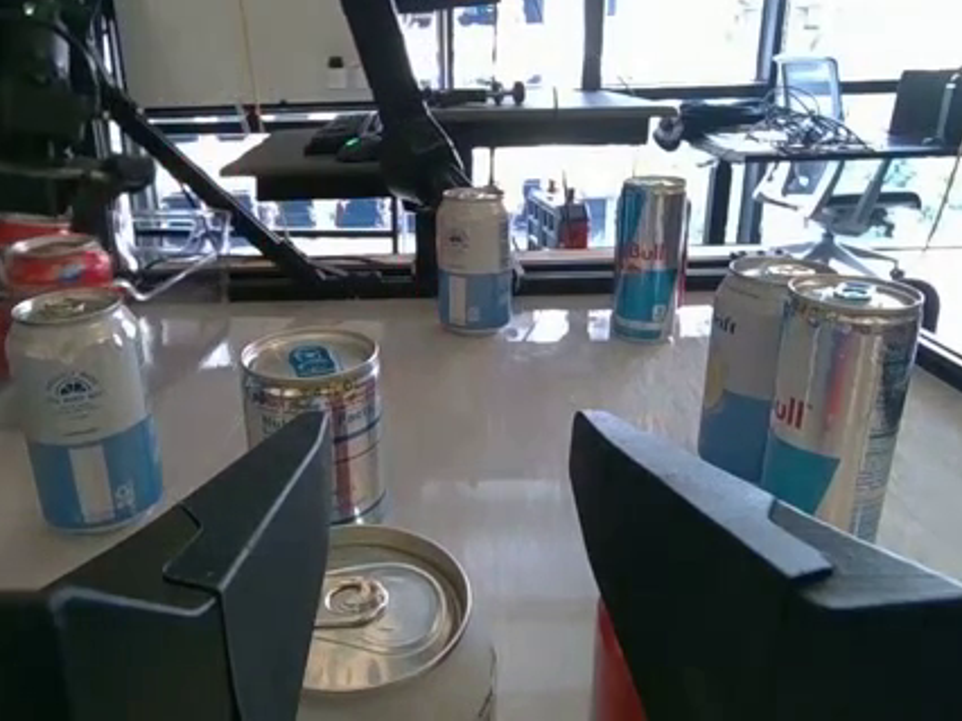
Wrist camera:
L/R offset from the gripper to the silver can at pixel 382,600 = left 1.3 centimetres
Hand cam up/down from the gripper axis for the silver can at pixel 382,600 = down
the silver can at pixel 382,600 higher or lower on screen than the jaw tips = lower
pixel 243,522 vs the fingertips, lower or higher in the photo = lower
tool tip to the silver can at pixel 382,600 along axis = 3.5 centimetres
